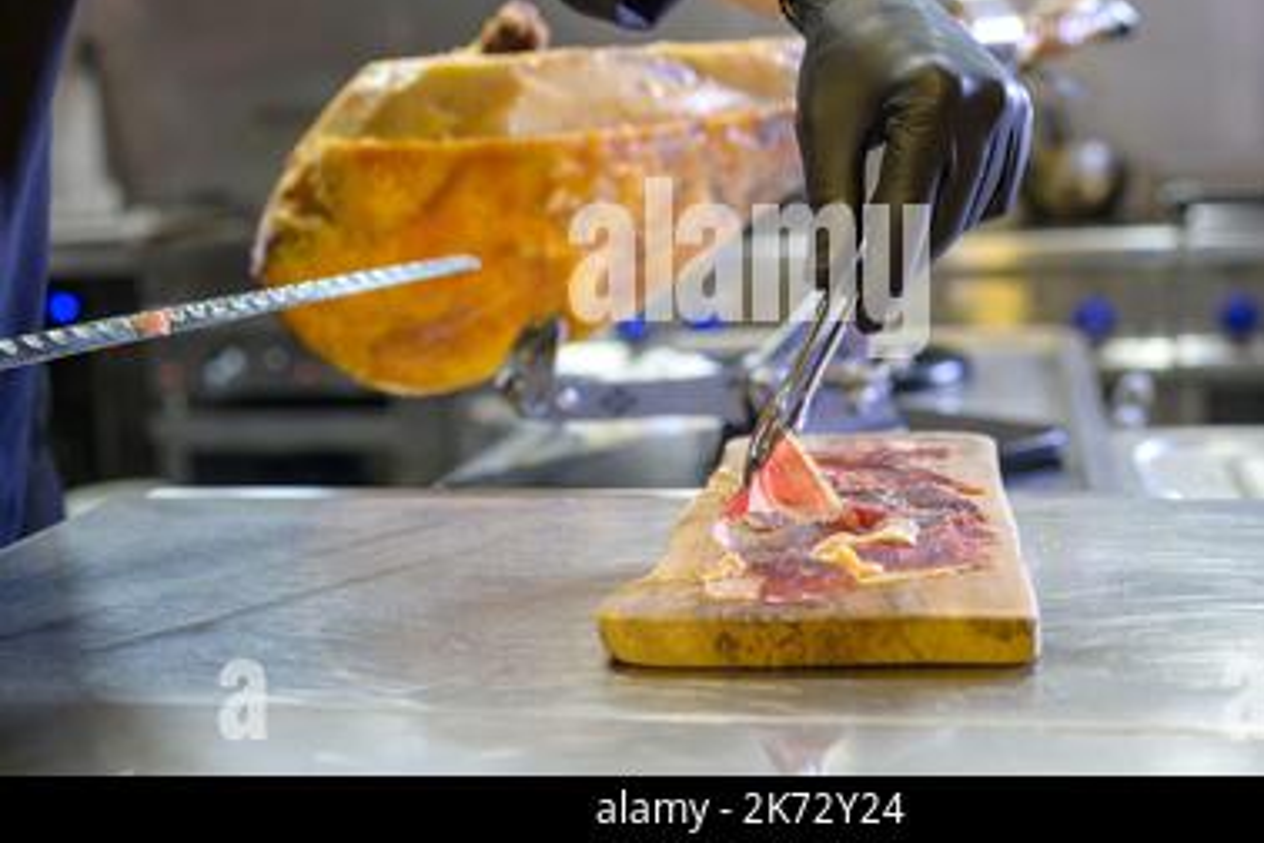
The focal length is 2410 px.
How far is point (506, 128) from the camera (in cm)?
147.8
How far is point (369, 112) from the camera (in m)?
1.48
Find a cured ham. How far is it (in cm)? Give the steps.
Position in the image: (516, 185)
Endpoints: (262, 279), (797, 71)
Size in the image = √((797 − 262)² + (279 − 71)²) = 574 px
Real size ≈ 35.5 cm
Distance from the camera = focal length × real size ÷ size in the image = 2410 × 35.5 ÷ 574 = 149.1 cm
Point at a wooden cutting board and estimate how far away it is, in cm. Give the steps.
Position in the image: (844, 617)
Endpoints: (596, 617), (1028, 580)
Size in the image = √((1028 − 596)² + (617 − 580)²) = 434 px
Real size ≈ 17.8 cm
Distance from the camera = focal length × real size ÷ size in the image = 2410 × 17.8 ÷ 434 = 98.8 cm
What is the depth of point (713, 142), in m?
1.55
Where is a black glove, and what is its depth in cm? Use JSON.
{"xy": [897, 98], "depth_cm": 104.9}
